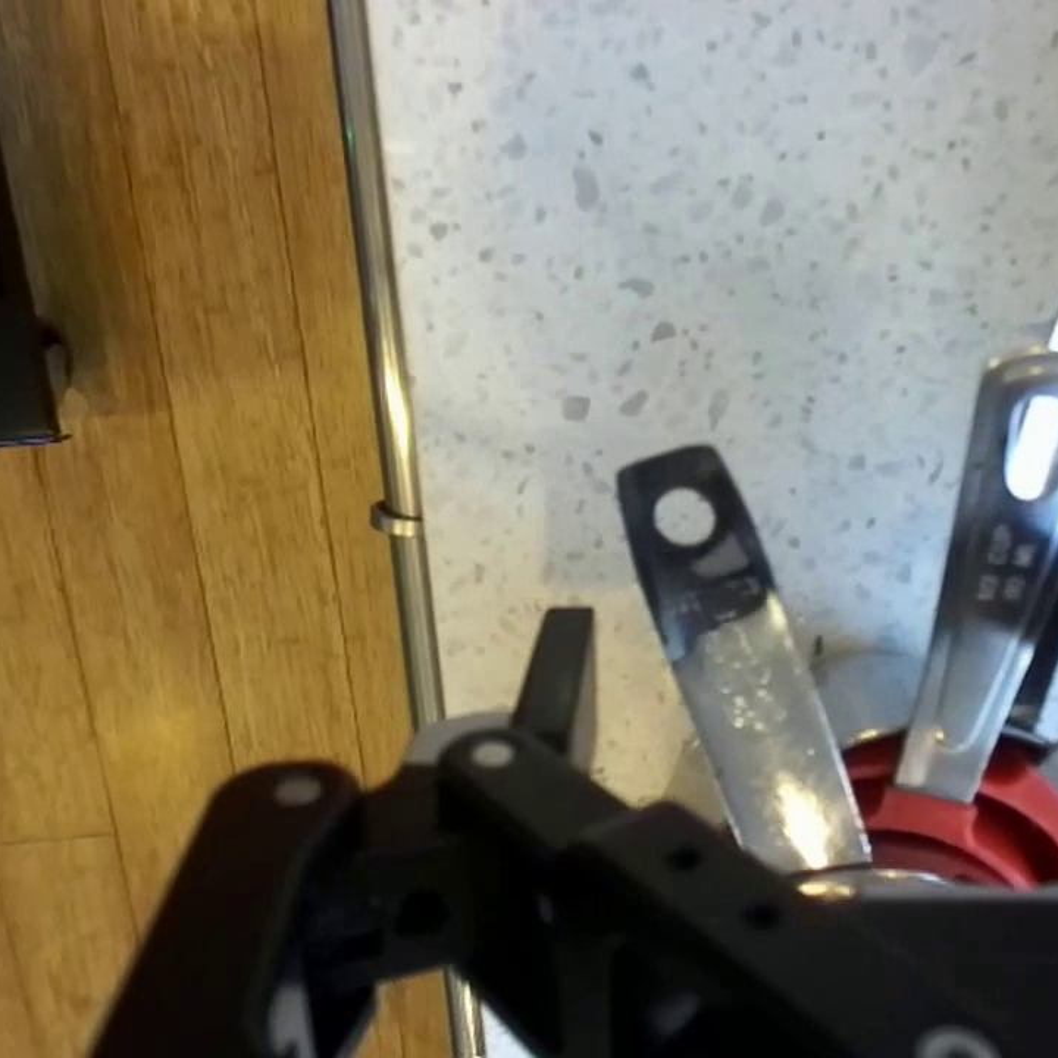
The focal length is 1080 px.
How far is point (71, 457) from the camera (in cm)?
111.7
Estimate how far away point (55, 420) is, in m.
0.999
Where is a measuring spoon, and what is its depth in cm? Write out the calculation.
Position in the image: (761, 735)
Endpoints: (680, 690), (796, 646)
Span in pixels = √((796 − 680)² + (690 − 646)²) = 124 px
Real span ≈ 1.8 cm
Distance from the camera = focal length × real span / span in pixels = 1080 × 1.8 / 124 = 15.7 cm
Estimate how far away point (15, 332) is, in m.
0.965
